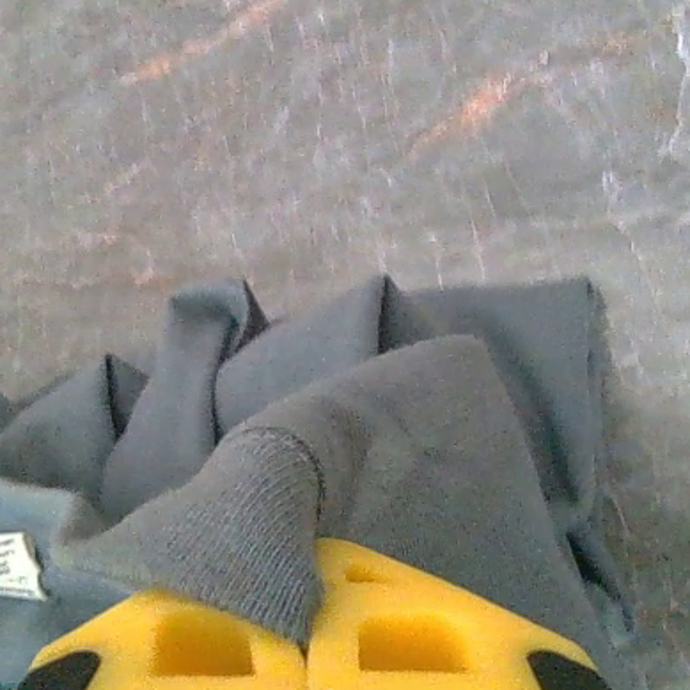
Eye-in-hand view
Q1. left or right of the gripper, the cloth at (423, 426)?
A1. The answer is right.

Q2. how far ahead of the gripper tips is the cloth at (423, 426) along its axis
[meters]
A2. Looks like 0.030 meters.

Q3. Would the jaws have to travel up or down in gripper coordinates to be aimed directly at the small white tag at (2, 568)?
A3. Move the gripper down.

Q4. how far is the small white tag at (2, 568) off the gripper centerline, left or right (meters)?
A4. Roughly 0.074 meters to the left.

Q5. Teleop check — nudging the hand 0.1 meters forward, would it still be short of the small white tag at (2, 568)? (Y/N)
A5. N.

